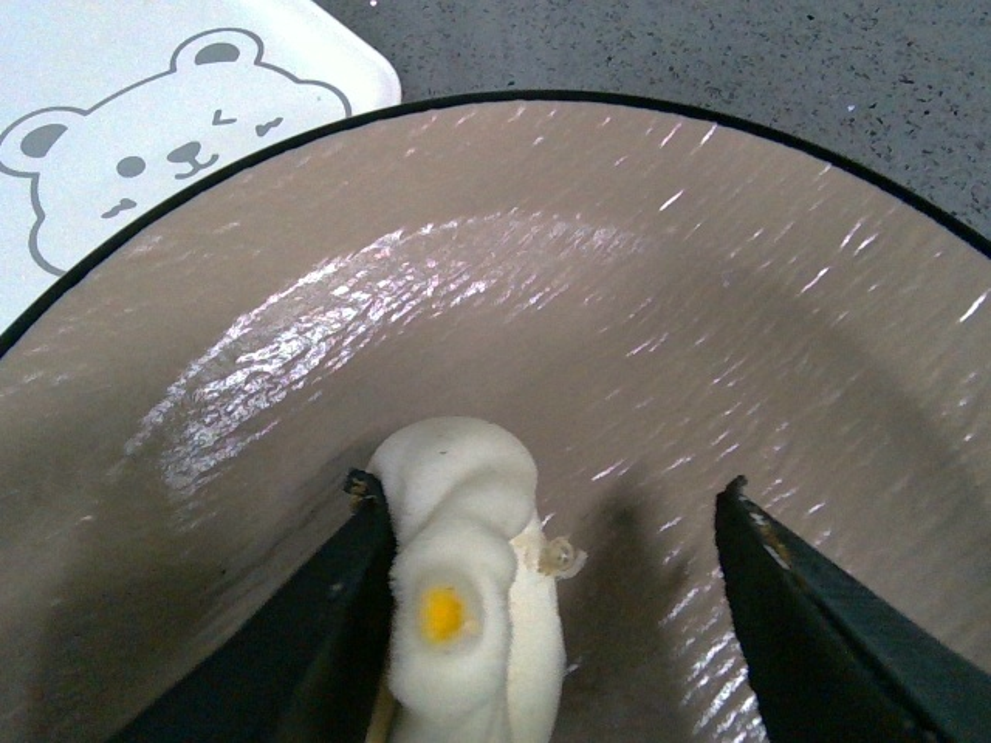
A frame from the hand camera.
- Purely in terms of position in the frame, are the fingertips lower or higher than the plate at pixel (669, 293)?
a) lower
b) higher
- a)
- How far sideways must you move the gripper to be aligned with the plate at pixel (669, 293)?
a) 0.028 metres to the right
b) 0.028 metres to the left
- a)
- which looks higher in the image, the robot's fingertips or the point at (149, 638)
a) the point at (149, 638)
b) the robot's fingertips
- b)
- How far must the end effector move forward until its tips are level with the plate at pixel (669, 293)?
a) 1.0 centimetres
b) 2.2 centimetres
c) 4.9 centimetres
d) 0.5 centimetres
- c)
